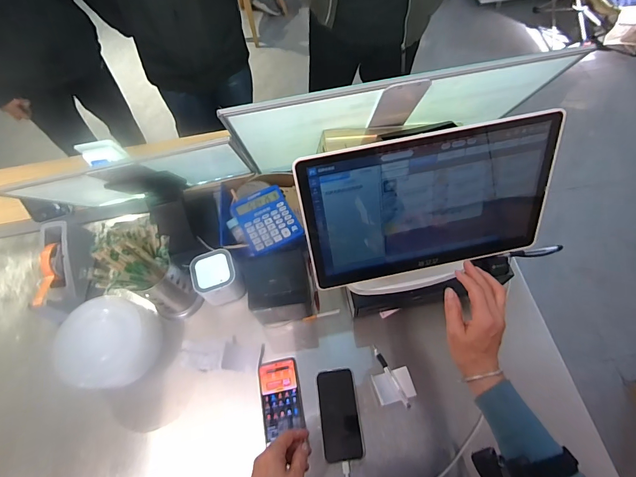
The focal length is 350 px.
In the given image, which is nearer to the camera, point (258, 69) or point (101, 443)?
point (101, 443)

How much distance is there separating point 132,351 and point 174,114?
1121mm

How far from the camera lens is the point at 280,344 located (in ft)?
2.752

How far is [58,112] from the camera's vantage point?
1.337m

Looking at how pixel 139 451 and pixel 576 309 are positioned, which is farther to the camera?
pixel 576 309

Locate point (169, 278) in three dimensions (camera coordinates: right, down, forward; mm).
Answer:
(-292, 78, 701)

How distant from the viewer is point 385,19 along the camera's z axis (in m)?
1.030

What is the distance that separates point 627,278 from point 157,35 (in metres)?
2.065

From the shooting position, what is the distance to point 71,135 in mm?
1421

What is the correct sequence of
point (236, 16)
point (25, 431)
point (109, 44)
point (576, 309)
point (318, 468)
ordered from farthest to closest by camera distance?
1. point (109, 44)
2. point (576, 309)
3. point (236, 16)
4. point (25, 431)
5. point (318, 468)

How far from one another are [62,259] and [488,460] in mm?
907

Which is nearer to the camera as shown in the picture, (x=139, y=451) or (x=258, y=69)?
(x=139, y=451)

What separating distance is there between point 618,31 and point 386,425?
2490mm

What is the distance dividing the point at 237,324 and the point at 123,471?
1.123ft

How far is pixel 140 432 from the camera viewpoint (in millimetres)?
709

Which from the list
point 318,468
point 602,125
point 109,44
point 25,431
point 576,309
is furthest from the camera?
point 109,44

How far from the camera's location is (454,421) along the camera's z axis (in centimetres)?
80.6

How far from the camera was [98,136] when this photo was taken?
1500mm

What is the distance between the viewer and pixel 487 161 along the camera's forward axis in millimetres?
491

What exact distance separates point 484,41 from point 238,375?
8.416ft

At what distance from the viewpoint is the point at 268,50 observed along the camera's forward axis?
89.49 inches

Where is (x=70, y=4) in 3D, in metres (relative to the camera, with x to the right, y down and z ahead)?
(-0.854, -0.813, 1.200)

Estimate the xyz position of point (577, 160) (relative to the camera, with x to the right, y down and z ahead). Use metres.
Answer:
(1.371, -0.413, 1.813)
